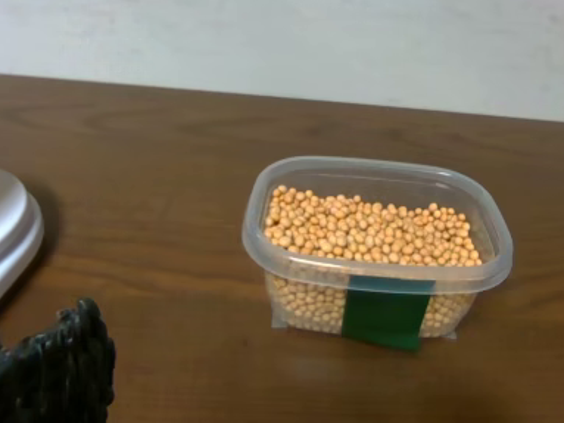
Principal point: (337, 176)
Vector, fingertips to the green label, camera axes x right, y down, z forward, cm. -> 2.7, 5.0, 18.7
